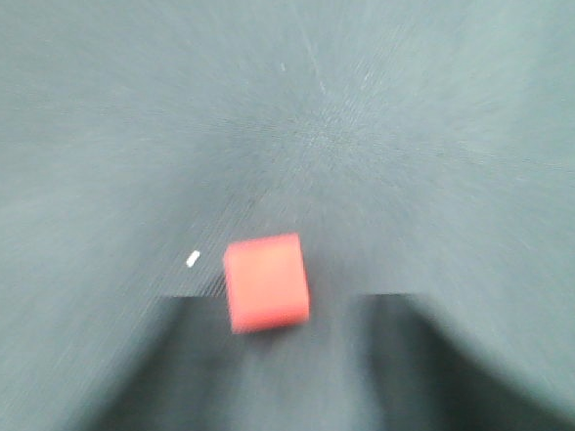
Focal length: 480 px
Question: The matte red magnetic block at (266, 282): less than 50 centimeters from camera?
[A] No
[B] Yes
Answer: B

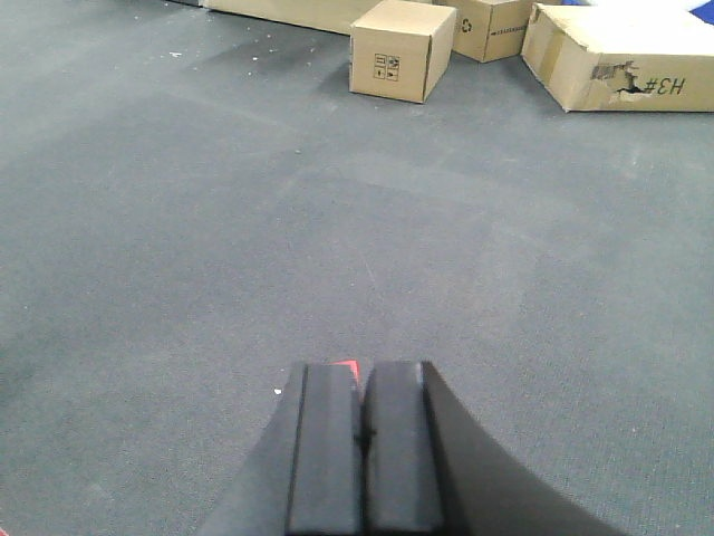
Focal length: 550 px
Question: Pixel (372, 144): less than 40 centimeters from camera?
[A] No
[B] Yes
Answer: A

